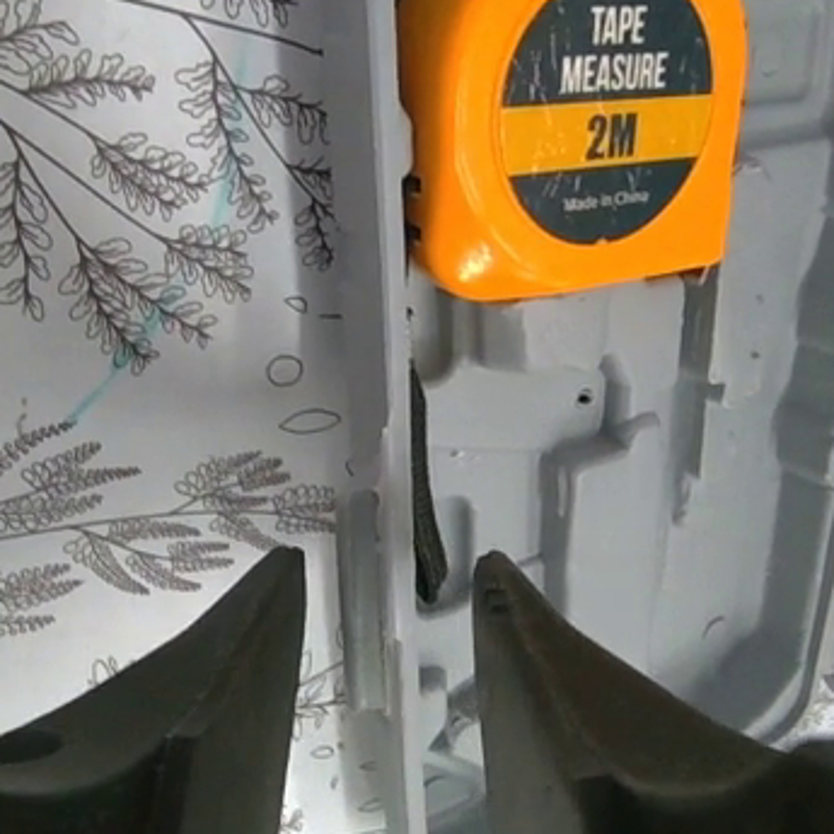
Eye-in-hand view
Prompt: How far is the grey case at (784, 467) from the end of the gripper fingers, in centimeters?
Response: Approximately 12.2 cm

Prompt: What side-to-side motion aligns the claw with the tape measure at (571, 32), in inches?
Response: Right by 1.1 in

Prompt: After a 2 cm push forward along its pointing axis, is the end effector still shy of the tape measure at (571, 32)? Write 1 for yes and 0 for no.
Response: 1

